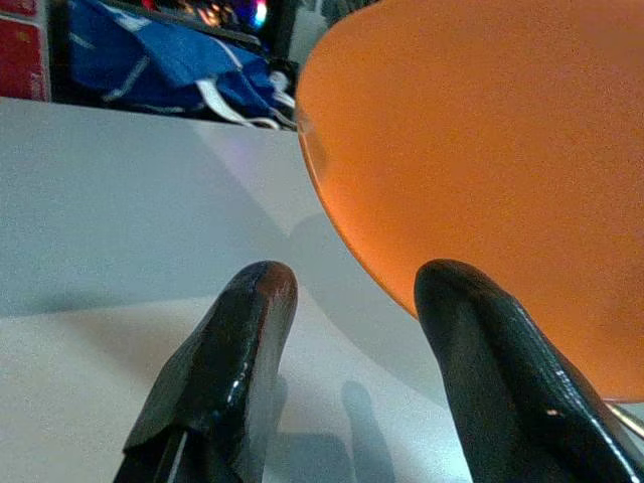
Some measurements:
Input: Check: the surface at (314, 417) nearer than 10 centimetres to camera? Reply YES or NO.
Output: NO.
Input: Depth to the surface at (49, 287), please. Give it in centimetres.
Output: 23.7 centimetres.
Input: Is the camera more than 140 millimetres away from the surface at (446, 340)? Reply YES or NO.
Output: NO.
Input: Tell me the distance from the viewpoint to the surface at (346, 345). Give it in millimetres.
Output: 262 millimetres.
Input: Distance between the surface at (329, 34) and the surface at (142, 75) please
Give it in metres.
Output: 0.534 metres.
